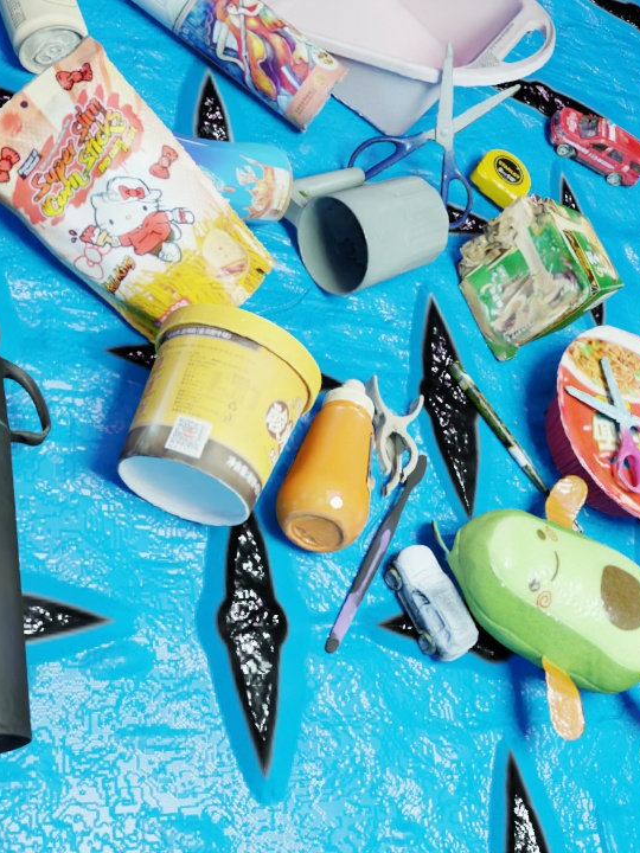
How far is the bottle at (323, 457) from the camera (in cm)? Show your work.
Edge pixels: (365, 387), (291, 542)
True size parallel to the image plane ≈ 12.8 cm
Size in pixels = sqrt((365 - 291)^2 + (542 - 387)^2) = 172 px
Focal length ≈ 1090 px
Depth = focal length * true size / size in pixels = 1090 * 12.8 / 172 = 81.1 cm
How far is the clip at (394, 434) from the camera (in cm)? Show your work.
Edge pixels: (376, 374), (391, 492)
True size parallel to the image plane ≈ 9.4 cm
Size in pixels = sqrt((391 - 376)^2 + (492 - 374)^2) = 119 px
Depth = focal length * true size / size in pixels = 1090 * 9.4 / 119 = 86.1 cm
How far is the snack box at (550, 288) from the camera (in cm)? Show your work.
Edge pixels: (468, 305), (595, 232)
True size parallel to the image plane ≈ 13.4 cm
Size in pixels = sqrt((595 - 468)^2 + (305 - 232)^2) = 146 px
Depth = focal length * true size / size in pixels = 1090 * 13.4 / 146 = 100.0 cm
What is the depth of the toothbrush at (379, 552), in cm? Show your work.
Edge pixels: (423, 454), (327, 652)
True size parallel to the image plane ≈ 16.7 cm
Size in pixels = sqrt((423 - 327)^2 + (652 - 454)^2) = 220 px
Depth = focal length * true size / size in pixels = 1090 * 16.7 / 220 = 82.7 cm
